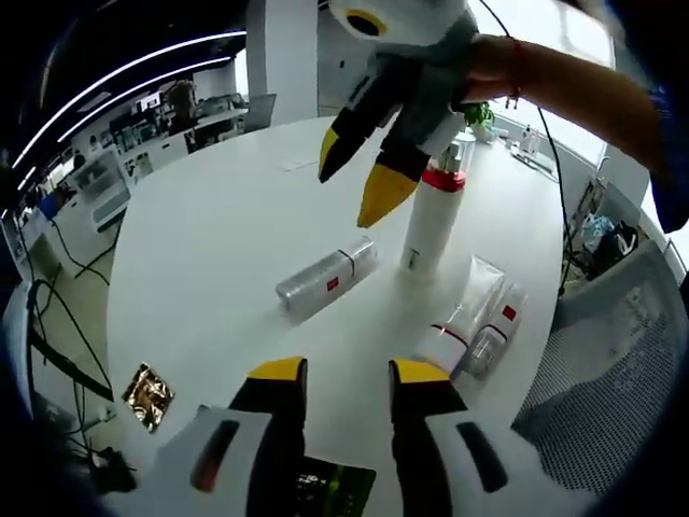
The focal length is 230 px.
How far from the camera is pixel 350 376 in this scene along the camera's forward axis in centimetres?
17.9

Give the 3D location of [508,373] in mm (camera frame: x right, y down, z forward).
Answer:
(164, 116, 168)

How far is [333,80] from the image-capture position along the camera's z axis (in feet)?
9.315

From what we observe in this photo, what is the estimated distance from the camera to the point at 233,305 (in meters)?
0.226

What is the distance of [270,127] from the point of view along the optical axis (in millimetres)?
909

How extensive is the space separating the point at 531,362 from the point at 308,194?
42.7 centimetres

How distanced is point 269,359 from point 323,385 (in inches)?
2.18

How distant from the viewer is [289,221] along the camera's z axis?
13.34 inches

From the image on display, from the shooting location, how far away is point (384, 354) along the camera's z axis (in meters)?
0.193

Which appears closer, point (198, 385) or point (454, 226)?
point (198, 385)

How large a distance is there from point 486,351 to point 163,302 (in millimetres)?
370

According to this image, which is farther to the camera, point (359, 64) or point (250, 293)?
point (359, 64)

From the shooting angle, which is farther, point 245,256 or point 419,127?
point 245,256

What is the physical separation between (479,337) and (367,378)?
110 millimetres

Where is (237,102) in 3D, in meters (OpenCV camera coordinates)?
(-1.849, -2.602, 2.794)

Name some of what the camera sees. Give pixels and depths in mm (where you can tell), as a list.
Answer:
- small bottle [492,336]: 172 mm
- tall white bottle [433,221]: 197 mm
- gold foil packet [149,395]
- tube [465,312]: 193 mm
- round white worktop [215,248]: 293 mm
- clear-capped bottle [326,280]

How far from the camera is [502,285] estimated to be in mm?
245

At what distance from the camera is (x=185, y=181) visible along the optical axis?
0.494 m
